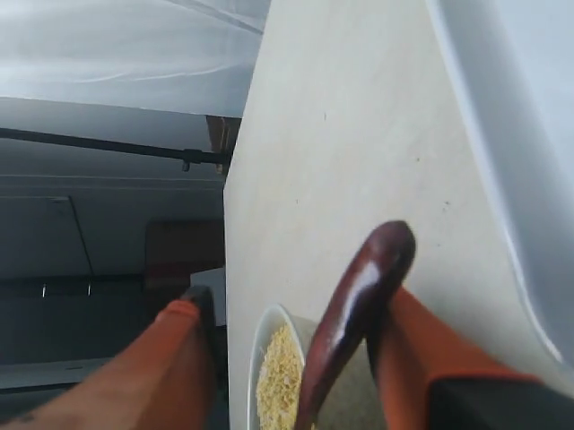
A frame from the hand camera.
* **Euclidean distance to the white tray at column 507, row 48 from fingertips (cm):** 11.0
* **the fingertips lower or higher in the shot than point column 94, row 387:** higher
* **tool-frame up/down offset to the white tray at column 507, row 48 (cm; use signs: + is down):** -6.8
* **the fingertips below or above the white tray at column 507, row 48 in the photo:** below
